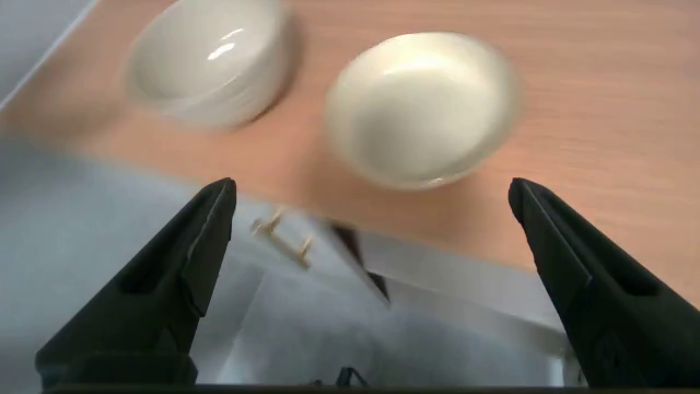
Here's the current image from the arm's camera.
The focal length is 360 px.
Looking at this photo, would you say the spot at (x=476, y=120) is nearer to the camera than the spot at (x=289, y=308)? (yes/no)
yes
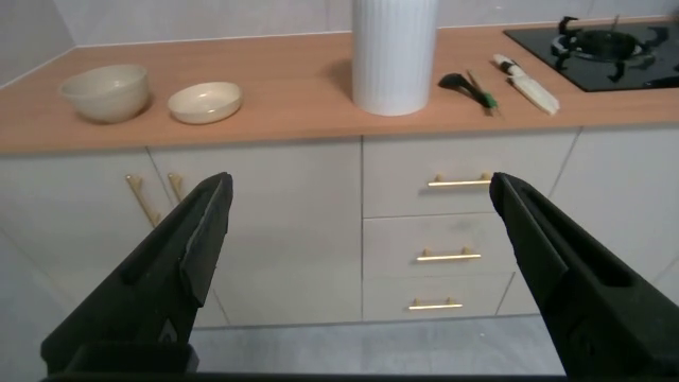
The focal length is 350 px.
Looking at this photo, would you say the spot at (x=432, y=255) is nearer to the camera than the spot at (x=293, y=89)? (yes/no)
no
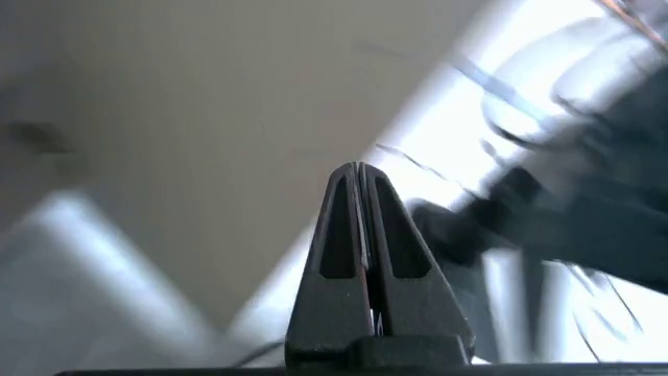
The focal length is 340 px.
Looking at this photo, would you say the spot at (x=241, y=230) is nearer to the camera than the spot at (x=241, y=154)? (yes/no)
no
